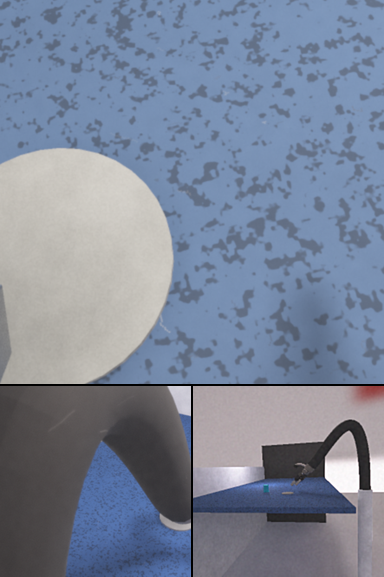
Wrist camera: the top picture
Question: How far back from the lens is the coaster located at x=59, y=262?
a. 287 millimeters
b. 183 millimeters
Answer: b.

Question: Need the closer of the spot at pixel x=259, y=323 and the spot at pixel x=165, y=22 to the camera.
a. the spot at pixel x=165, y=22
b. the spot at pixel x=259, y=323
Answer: b.

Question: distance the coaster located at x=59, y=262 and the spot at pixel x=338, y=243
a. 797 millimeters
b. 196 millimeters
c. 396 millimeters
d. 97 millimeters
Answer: d.

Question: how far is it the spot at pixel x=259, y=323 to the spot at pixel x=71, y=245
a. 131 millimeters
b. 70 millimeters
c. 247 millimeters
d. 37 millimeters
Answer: b.

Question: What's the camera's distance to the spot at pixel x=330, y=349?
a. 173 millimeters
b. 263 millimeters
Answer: a.

